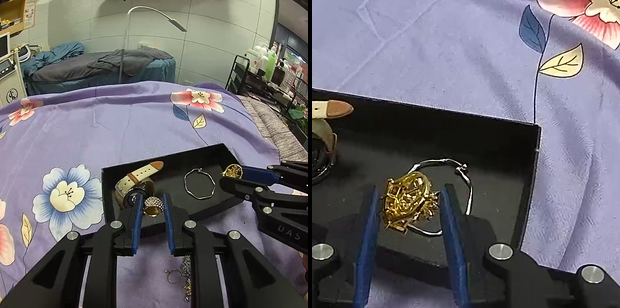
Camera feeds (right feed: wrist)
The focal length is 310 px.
Which of the spiky gold brooch at x=408, y=202 or the spot at pixel x=512, y=58 is the shorter distance from the camera? Answer in a sentence. -> The spiky gold brooch at x=408, y=202 sits closer.
The spot at pixel x=350, y=126 — depth in centimeters? Roughly is fine. Tell me briefly. -> Around 22cm.
Give the depth of the spot at pixel x=340, y=234 relative to the camera. Give it in centimeters. Roughly is fine. Tell me briefly. -> Somewhere near 9cm.
